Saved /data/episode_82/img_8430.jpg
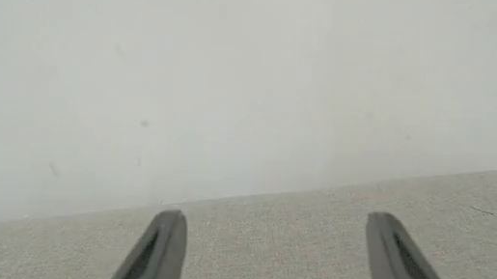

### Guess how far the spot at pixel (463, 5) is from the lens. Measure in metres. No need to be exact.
0.52 meters

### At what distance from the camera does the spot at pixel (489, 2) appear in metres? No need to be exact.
0.52 meters

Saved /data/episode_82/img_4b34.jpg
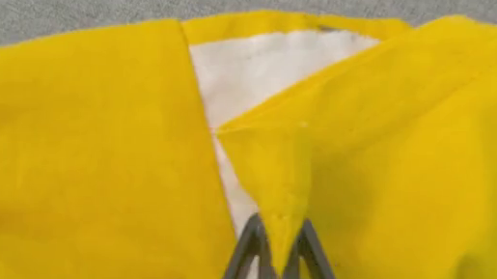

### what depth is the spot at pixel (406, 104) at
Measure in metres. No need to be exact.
0.11 meters

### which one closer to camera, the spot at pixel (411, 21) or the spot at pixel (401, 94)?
the spot at pixel (401, 94)

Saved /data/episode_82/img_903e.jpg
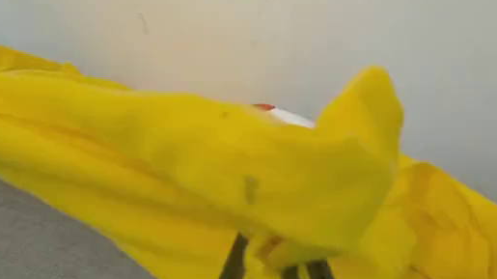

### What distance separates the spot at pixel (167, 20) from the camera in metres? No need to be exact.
0.42 meters

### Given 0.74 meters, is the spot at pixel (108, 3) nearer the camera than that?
yes

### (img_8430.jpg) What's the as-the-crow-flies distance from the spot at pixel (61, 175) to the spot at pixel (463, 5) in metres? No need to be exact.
0.52 meters

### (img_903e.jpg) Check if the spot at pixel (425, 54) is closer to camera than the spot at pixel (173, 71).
yes

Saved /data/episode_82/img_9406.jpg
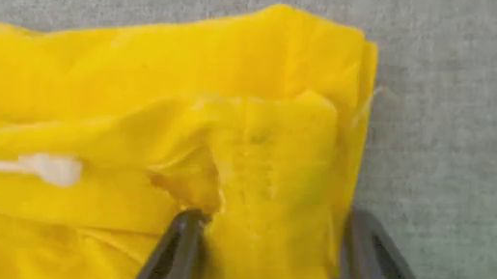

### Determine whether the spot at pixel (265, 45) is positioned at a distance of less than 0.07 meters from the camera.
no

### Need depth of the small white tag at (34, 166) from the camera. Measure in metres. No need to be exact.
0.11 meters

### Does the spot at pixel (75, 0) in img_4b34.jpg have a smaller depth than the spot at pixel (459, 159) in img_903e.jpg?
yes

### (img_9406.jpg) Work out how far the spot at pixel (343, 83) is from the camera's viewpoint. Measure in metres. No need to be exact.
0.10 meters

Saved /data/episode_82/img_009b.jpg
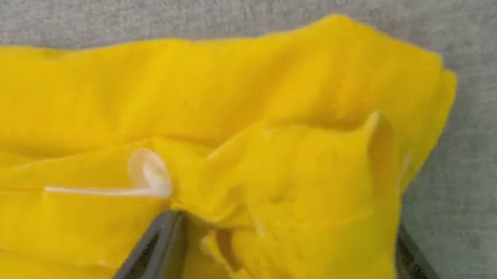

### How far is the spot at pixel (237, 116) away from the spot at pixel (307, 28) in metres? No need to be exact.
0.02 meters

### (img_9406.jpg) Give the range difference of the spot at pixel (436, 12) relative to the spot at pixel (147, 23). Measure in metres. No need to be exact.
-0.03 meters

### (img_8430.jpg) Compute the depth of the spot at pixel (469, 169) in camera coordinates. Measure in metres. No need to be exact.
0.61 meters

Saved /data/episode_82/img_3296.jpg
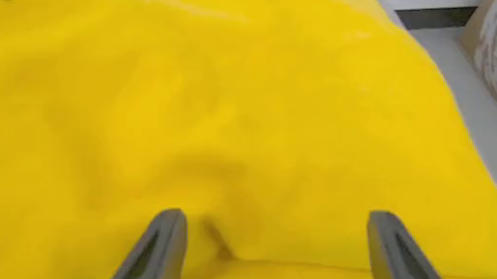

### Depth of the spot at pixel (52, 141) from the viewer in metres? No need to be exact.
0.13 meters

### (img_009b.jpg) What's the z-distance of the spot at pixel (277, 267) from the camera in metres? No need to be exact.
0.08 meters

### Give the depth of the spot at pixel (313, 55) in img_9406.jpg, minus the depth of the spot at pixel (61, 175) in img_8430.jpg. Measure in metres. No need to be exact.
-0.51 meters

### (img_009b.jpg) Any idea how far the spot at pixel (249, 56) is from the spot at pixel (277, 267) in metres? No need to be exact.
0.04 meters

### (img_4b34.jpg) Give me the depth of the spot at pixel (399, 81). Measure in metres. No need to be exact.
0.11 meters

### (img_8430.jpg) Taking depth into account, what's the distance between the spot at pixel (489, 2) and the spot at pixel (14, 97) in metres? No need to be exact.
0.55 meters

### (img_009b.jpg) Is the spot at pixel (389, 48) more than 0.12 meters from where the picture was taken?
no

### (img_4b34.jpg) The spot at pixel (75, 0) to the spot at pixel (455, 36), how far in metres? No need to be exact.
0.12 meters

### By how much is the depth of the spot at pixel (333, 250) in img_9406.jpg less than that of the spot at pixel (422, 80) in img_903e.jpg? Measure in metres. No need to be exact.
0.26 meters

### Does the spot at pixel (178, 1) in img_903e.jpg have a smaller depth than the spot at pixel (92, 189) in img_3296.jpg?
no

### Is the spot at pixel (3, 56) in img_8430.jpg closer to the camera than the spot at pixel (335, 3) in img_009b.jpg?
no

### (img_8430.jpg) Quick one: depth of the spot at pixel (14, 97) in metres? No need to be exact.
0.57 meters

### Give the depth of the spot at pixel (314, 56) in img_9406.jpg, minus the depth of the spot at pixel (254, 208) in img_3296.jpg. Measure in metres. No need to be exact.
-0.03 meters

